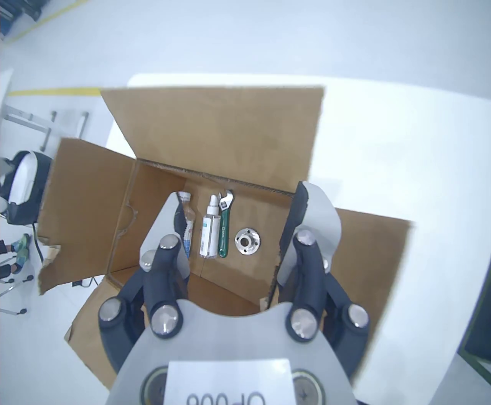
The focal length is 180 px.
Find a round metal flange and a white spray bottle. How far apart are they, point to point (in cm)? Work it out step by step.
Round metal flange: pixel (247, 240), depth ≈ 41.0 cm
White spray bottle: pixel (209, 230), depth ≈ 40.7 cm
Gap across the image ≈ 8.8 cm
Depth gap = 41.0 − 40.7 = 0.3 cm
Total distance = √(gap across the image² + depth gap²) = √(8.8² + 0.3²) = 8.8 cm
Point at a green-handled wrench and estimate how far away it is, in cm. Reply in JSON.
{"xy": [224, 226], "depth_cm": 42.6}
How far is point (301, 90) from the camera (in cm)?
14.9
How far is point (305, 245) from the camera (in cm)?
8.2
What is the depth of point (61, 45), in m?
2.250
